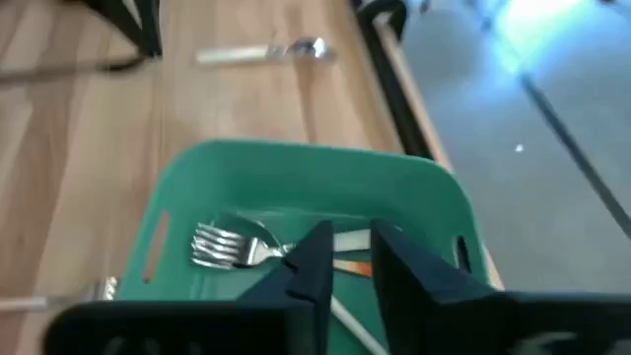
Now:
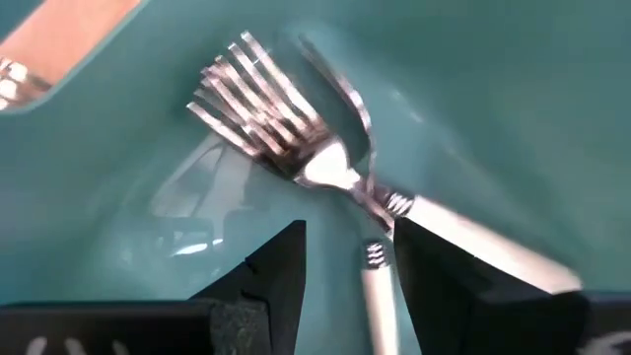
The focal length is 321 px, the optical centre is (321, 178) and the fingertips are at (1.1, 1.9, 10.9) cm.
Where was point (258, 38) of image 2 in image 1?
[205, 223]
